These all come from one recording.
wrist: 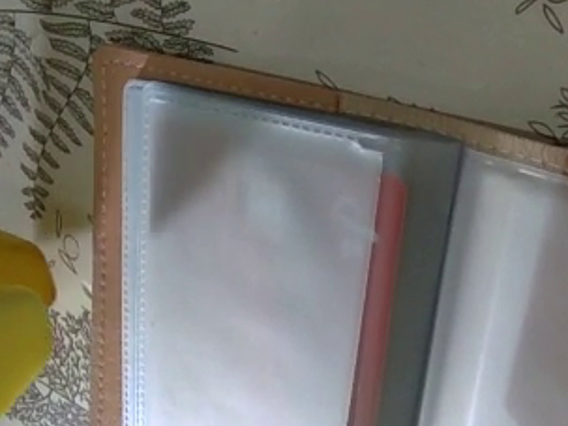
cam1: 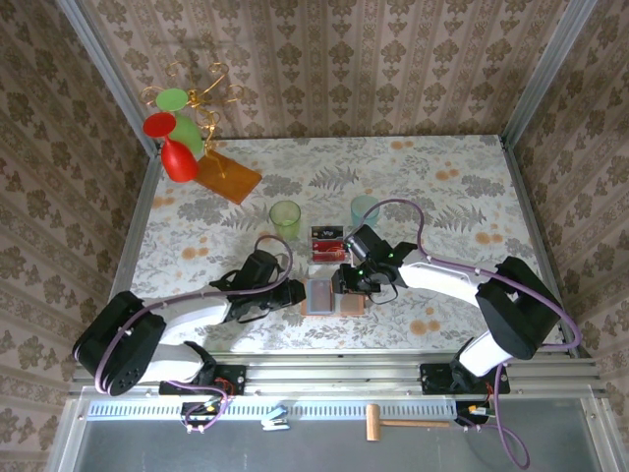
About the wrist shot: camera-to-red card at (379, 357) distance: 0.123 m
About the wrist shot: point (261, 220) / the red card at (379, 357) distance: 0.032 m
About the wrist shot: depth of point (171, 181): 0.143 m
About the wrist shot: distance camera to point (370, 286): 0.120 m
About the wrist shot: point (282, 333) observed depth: 0.133 m
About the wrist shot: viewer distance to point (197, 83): 0.144 m
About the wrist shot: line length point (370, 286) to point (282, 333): 0.022 m
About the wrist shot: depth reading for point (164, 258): 0.149 m
